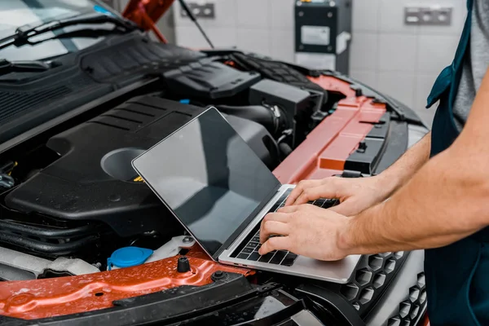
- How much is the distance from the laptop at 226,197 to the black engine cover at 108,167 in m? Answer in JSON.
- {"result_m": 0.26}
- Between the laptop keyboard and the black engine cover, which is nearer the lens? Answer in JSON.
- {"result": "laptop keyboard"}
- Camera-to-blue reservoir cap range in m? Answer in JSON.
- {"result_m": 1.58}
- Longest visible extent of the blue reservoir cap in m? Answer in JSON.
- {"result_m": 0.08}
